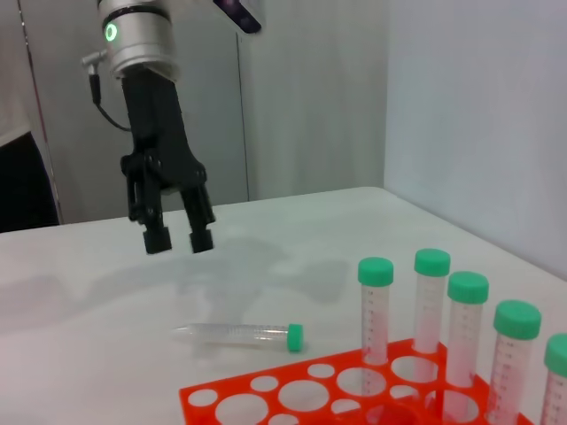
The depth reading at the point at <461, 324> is 31.8 centimeters.
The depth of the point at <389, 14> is 90.5 centimeters.
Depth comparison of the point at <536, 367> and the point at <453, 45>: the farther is the point at <453, 45>.
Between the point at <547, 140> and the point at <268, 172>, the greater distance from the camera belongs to the point at <268, 172>.
